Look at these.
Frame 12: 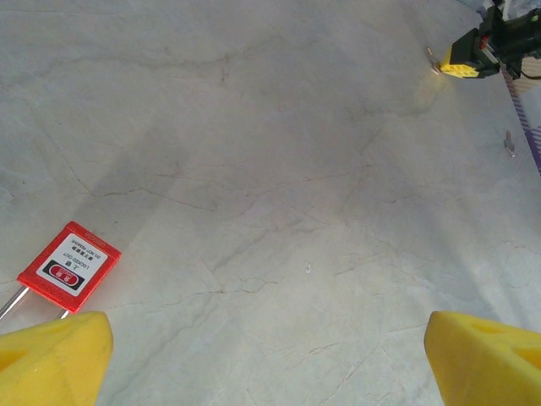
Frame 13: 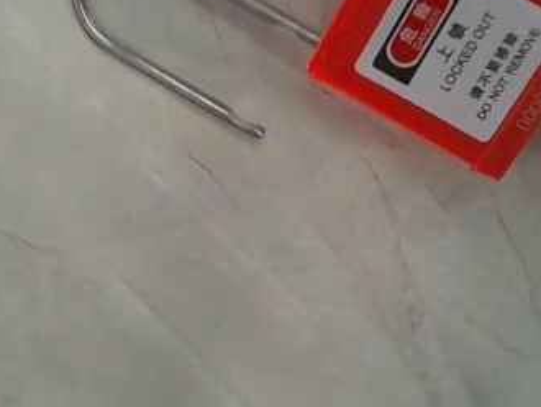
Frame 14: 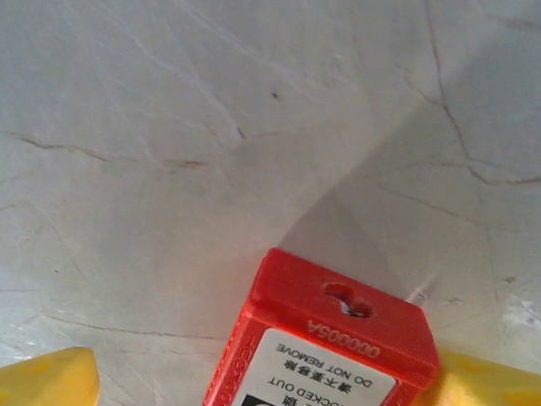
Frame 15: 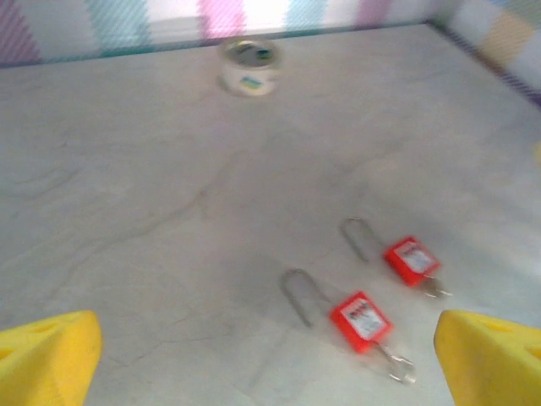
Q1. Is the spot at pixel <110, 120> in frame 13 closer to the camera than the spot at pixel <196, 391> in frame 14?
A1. No.

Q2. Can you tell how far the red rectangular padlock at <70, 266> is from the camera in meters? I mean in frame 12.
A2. ~0.202 metres.

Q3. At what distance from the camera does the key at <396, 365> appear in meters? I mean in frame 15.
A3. ~0.307 metres.

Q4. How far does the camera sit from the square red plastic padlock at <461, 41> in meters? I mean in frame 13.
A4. ~0.119 metres.

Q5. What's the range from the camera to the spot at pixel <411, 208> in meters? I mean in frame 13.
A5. ~0.154 metres.

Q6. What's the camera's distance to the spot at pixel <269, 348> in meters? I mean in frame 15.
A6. ~0.303 metres.

